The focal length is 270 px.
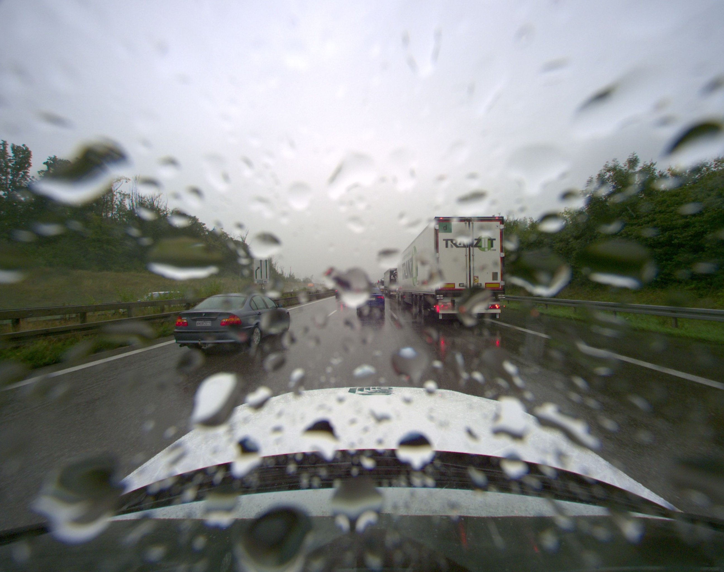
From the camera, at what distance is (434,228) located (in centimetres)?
1015

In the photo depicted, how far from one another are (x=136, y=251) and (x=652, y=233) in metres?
91.3

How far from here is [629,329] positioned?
914 centimetres

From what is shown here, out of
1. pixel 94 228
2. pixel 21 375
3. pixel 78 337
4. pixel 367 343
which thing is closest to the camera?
pixel 21 375

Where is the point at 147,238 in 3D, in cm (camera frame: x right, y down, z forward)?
(-5477, -1134, 6763)

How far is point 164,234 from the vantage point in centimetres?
7661

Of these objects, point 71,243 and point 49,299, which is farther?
point 71,243

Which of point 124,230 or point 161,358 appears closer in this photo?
point 161,358

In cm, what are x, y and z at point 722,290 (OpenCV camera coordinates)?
(1319, 23, 1005)

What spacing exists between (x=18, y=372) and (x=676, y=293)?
21.2 m

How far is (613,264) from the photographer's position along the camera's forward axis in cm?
1453

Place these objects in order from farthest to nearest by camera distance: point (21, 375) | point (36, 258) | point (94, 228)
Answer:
point (94, 228) → point (36, 258) → point (21, 375)

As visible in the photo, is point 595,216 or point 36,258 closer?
point 595,216

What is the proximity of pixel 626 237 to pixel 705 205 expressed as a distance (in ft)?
10.3

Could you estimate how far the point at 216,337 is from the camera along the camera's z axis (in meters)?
5.78

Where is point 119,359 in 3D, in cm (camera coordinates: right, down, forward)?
(-561, 167, 614)

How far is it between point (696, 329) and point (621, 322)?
6.65 ft

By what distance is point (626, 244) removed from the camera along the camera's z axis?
44.3 ft

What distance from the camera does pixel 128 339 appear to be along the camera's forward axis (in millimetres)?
7763

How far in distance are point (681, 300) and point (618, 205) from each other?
5.66 m

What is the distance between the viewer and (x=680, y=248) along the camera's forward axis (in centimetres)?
1143

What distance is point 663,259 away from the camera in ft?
40.5

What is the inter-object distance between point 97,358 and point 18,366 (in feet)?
4.18
